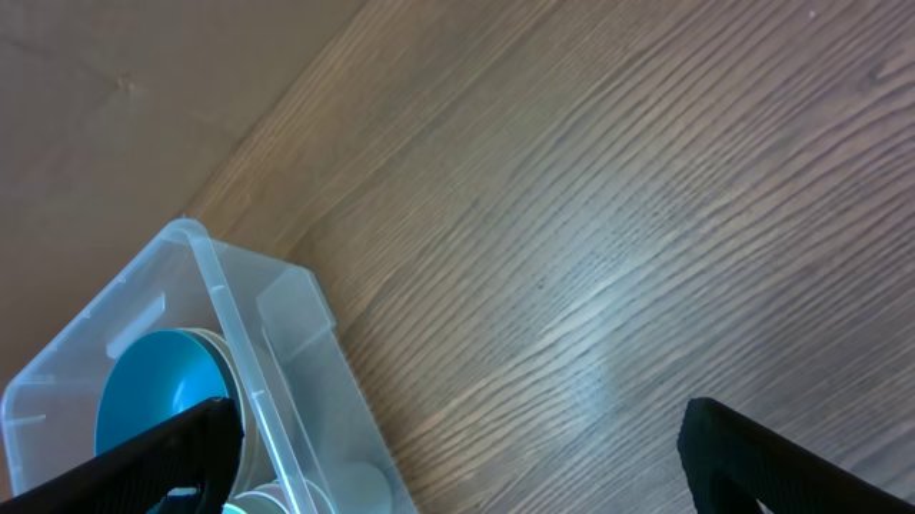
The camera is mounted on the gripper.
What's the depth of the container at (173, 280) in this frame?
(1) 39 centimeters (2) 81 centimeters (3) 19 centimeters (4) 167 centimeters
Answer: (1)
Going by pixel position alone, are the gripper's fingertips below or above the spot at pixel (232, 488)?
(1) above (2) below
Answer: (1)
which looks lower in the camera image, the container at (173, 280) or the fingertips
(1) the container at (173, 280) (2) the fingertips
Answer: (2)
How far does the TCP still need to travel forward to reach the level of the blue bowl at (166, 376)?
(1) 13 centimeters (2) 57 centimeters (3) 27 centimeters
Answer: (3)
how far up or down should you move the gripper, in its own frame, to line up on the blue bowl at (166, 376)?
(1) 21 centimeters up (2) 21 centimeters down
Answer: (2)
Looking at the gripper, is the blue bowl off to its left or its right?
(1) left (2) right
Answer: (1)
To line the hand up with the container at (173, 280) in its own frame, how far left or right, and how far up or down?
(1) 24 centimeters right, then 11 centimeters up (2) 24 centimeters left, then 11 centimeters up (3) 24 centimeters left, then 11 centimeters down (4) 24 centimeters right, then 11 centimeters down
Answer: (3)
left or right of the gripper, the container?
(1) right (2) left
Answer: (2)
